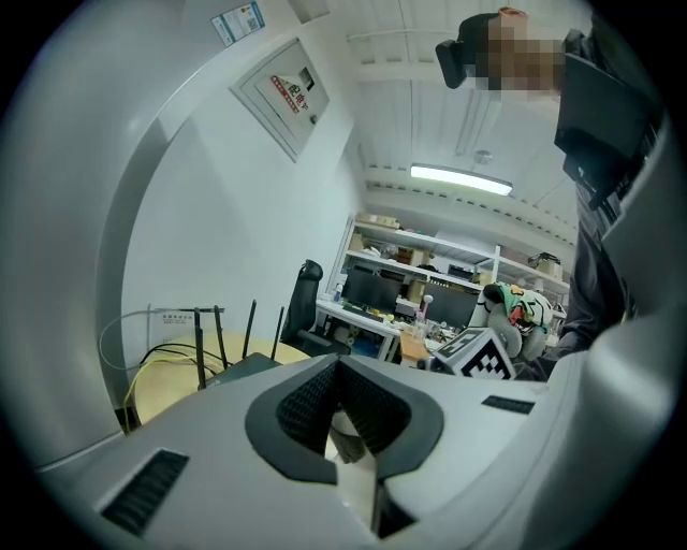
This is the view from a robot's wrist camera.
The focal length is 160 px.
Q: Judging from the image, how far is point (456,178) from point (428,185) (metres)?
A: About 0.955 metres
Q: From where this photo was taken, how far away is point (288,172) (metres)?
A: About 0.734 metres
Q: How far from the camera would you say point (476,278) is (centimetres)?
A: About 186.4 centimetres
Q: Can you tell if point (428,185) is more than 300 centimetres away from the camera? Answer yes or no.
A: No
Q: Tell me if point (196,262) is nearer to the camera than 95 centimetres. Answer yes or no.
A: Yes
